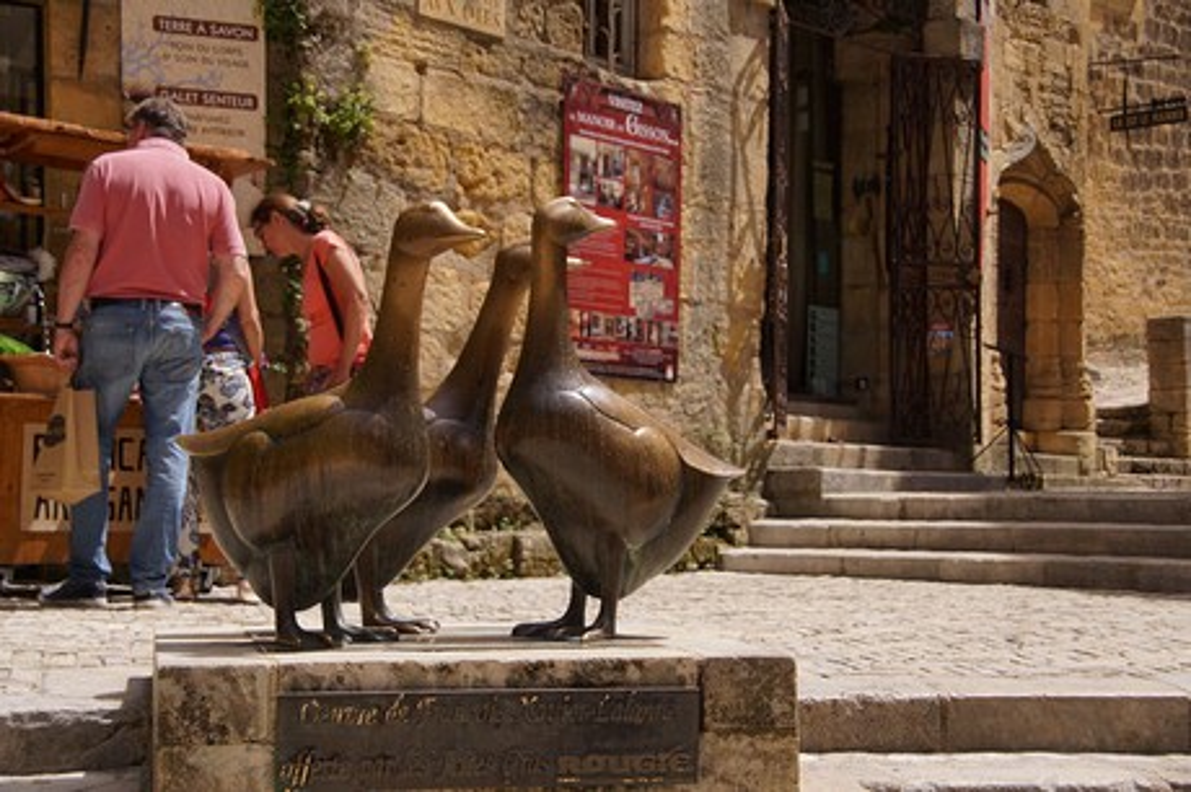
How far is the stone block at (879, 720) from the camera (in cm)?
469.5
